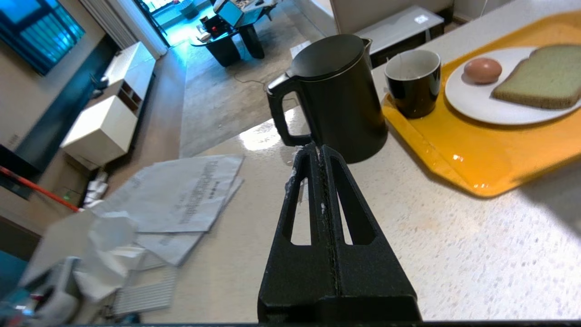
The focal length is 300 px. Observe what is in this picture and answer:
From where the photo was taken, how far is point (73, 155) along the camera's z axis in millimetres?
2447

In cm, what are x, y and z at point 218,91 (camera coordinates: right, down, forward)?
(-72.3, -75.4, 294.9)

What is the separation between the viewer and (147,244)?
23.51 inches

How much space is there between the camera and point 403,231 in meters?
0.42

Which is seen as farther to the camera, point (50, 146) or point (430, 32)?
point (50, 146)

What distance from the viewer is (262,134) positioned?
0.70 meters

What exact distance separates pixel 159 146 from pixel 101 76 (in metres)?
1.46

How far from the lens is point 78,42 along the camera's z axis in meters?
3.22

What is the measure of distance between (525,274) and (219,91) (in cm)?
292.8

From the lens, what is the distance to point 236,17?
2.67 metres

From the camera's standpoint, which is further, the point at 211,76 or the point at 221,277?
the point at 211,76

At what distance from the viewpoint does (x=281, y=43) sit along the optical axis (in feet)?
10.17

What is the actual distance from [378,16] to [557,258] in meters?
1.99

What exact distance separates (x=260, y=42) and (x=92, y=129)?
190.0cm

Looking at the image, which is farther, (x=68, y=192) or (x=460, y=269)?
(x=68, y=192)

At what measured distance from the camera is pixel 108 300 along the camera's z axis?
0.54m

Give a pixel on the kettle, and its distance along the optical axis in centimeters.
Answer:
[335, 96], 45.0 centimeters

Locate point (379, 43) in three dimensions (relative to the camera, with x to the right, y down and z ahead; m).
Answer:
(0.554, -0.755, 1.798)
